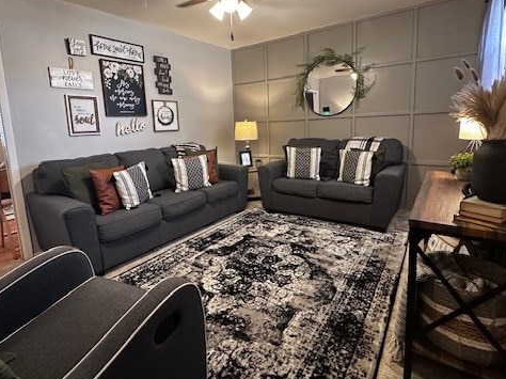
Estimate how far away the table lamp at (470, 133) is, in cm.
208.4
